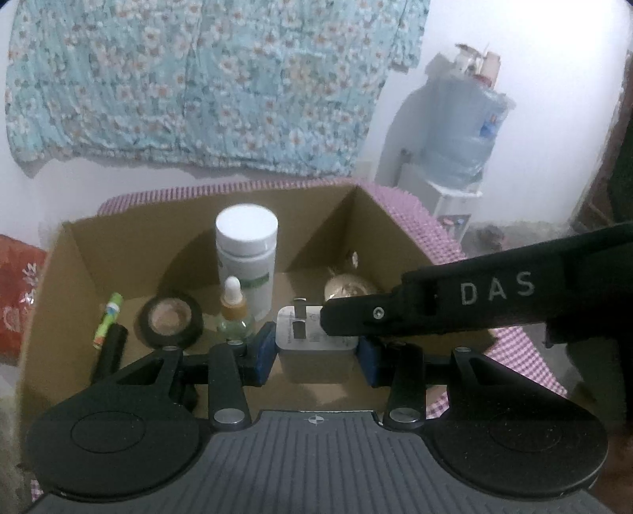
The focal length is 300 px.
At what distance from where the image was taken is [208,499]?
0.035 m

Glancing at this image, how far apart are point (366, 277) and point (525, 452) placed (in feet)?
0.862

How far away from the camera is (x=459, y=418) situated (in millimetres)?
56

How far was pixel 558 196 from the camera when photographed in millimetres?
1567

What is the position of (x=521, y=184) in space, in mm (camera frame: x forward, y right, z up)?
(1342, 1144, 425)

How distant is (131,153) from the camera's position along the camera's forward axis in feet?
2.303

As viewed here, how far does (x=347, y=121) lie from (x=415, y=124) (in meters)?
0.276

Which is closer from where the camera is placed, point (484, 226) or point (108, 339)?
point (108, 339)

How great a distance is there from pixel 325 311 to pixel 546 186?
6.664 ft

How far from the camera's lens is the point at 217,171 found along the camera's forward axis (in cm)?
86.3

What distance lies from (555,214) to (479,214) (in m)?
1.014

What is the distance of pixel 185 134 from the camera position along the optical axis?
2.404 feet

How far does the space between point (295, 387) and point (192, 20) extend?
0.830 meters

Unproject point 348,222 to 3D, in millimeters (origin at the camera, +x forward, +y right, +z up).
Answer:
(317, 33, 41)

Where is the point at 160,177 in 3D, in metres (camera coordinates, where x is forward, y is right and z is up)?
(0.806, -0.490, 0.256)

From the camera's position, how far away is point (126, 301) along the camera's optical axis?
25.8 cm

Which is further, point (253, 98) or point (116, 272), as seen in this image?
point (253, 98)

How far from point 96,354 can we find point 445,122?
1045 millimetres

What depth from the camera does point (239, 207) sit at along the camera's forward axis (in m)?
0.231

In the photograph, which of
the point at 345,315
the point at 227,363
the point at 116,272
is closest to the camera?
the point at 227,363

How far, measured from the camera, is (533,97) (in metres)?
0.971

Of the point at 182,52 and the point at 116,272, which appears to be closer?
the point at 116,272

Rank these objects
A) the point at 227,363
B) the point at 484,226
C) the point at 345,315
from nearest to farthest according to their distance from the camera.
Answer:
the point at 227,363
the point at 345,315
the point at 484,226
